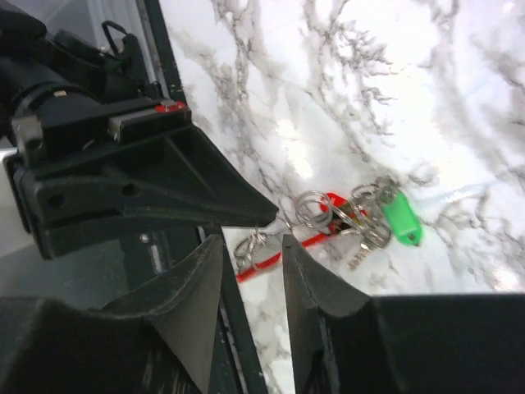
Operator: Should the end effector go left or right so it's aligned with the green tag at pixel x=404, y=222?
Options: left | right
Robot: right
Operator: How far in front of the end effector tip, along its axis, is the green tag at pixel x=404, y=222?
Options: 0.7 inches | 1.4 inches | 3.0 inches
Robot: 3.0 inches
